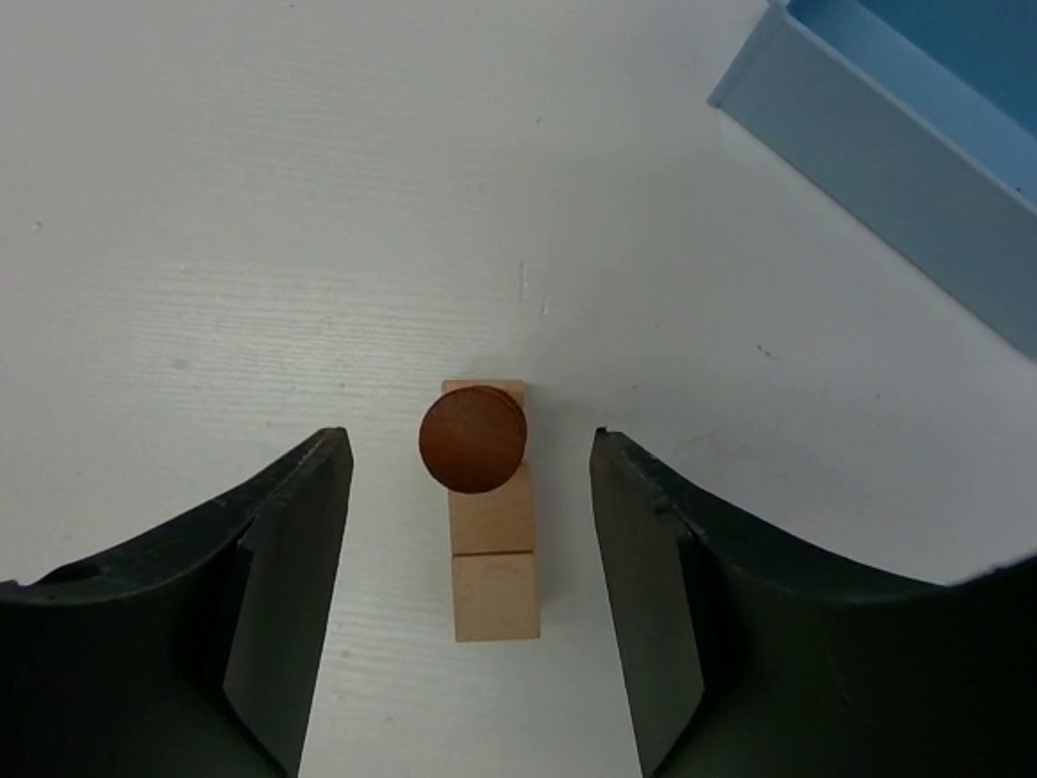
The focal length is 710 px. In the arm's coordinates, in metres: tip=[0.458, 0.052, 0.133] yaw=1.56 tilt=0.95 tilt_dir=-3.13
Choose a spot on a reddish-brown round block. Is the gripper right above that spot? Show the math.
Reddish-brown round block: at (475, 430)
Going straight down, the gripper lands at: (473, 438)
Error right in the picture ≈ 0.001 m
Error up in the picture ≈ 0.002 m
Picture right, in the arm's axes = (cos(yaw), sin(yaw)) = (cos(1.56), sin(1.56)) = (0.011, 1.000)
Picture up, in the arm's axes = (-sin(yaw), cos(yaw)) = (-1.000, 0.011)
Move = error right × picture right + error up × picture up = 0.001 × (0.011, 1.000) + 0.002 × (-1.000, 0.011) = (-0.002, 0.001) m
Goal = tip + move = (0.458, 0.052) + (-0.002, 0.001) = (0.456, 0.053) m
Length of the move = √((-0.002)² + 0.001²) = 0.002 m
Lined up (within 0.02 m)? 0.002 < 0.02, so yes
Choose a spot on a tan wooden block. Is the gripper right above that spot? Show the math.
Tan wooden block: at (495, 586)
Going straight down, the gripper lands at: (473, 438)
Error right in the picture ≈ 0.006 m
Error up in the picture ≈ -0.053 m
Picture right, in the arm's axes = (cos(yaw), sin(yaw)) = (cos(1.56), sin(1.56)) = (0.011, 1.000)
Picture up, in the arm's axes = (-sin(yaw), cos(yaw)) = (-1.000, 0.011)
Move = error right × picture right + error up × picture up = 0.006 × (0.011, 1.000) + (-0.053) × (-1.000, 0.011) = (0.053, 0.005) m
Goal = tip + move = (0.458, 0.052) + (0.053, 0.005) = (0.511, 0.057) m
Length of the move = √(0.053² + 0.005²) = 0.053 m
Lined up (within 0.02 m)? 0.053 ≥ 0.02, so no
